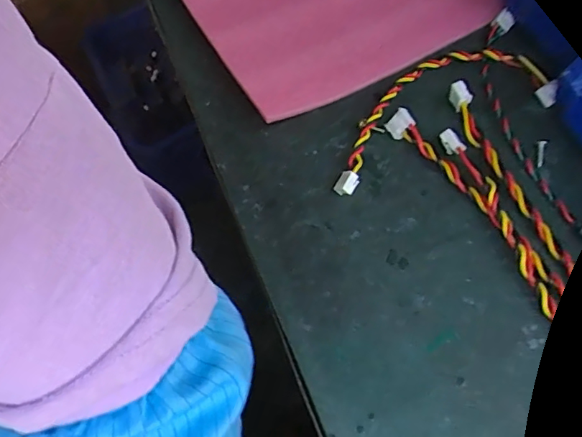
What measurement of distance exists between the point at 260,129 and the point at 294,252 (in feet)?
0.325

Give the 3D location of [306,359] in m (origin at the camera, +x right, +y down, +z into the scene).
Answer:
(0.009, 0.084, 0.306)

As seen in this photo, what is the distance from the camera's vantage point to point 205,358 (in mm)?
199

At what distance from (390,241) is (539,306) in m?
0.095

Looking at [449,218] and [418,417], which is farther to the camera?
[449,218]

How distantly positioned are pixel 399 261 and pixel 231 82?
0.184 m

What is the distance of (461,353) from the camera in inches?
11.70

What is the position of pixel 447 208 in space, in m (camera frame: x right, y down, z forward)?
(0.103, -0.007, 0.339)

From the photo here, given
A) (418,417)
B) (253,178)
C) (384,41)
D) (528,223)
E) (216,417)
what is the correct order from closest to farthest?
(216,417)
(418,417)
(528,223)
(253,178)
(384,41)

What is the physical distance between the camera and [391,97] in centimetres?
37.5

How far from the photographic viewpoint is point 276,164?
1.194 ft

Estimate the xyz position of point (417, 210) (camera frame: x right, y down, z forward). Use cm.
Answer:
(8.4, -0.5, 34.0)

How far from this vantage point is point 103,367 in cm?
16.1

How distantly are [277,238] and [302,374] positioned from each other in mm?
88

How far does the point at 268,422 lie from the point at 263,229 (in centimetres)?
69.5

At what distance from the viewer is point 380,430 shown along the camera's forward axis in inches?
11.35

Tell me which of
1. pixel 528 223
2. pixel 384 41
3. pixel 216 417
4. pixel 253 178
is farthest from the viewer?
pixel 384 41

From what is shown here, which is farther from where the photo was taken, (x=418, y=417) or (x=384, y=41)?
(x=384, y=41)

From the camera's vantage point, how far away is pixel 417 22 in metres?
0.411

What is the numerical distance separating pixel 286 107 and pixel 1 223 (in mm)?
271

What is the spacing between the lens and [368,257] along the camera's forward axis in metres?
0.331

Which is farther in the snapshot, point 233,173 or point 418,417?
point 233,173

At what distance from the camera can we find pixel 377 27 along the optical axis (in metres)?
0.405
